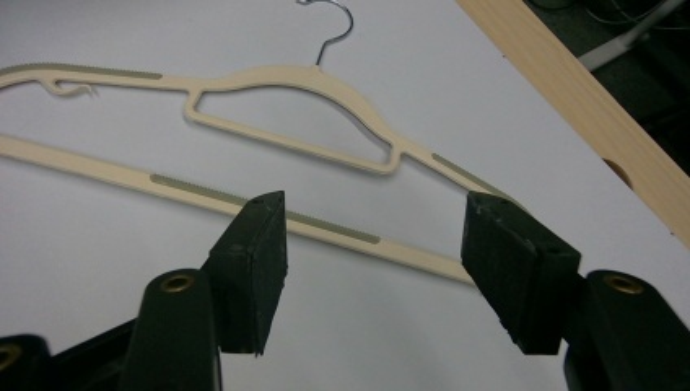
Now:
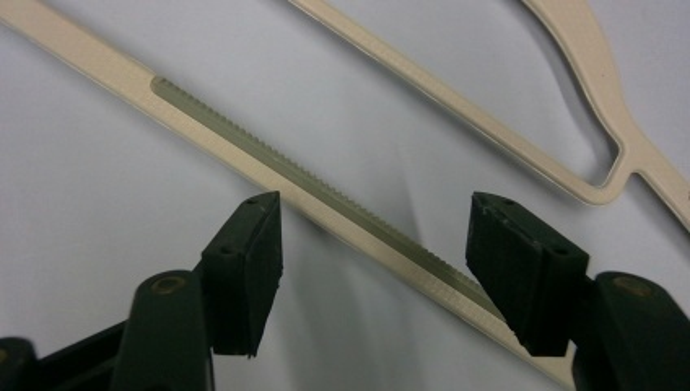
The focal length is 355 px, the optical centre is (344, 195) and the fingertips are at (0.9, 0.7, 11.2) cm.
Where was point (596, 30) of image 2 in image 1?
[361, 97]
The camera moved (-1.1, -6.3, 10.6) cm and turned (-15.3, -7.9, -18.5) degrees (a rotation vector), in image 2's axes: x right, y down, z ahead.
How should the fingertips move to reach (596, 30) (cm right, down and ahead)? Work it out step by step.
Match in image 1: (361, 97)
Lens distortion: small
With the camera's turn undone = (361, 97) rotated by (15.3, 7.9, 18.5) degrees = (467, 3)
Shift in x = 467 − 596 = -129 px
Pixels from centre = 467 − 344 = 123 px
Depth = (focal length × move right − pixels from centre × move ahead) / shift = (355 × (-1.1) − 123 × 10.6) / (-129) = (-390.5 − 1303.8) / (-129) = -1694.3 / (-129) = 13.1 cm
Right of the camera ≈ 9.4 cm
Down from the camera ≈ -6.2 cm
Offset = (right, down, depth) − fingertips = (9.4, -6.2, 13.1) − (0.9, 0.7, 11.2) = (8.5, -6.9, 1.9) cm
Between the fingers? no
